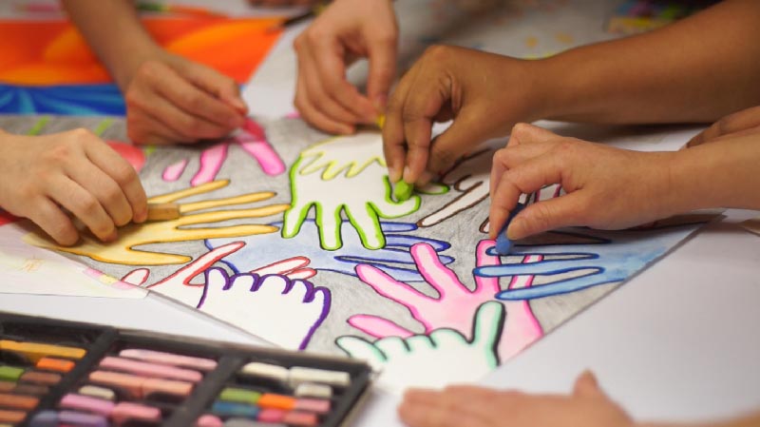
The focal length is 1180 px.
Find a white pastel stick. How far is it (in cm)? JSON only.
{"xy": [318, 377], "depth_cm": 70.7}
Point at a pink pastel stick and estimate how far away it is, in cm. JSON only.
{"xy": [150, 369], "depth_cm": 72.2}
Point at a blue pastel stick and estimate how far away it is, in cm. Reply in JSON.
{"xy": [502, 235], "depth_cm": 83.6}
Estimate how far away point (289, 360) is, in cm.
71.9
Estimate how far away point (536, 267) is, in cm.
81.6
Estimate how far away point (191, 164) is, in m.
1.006
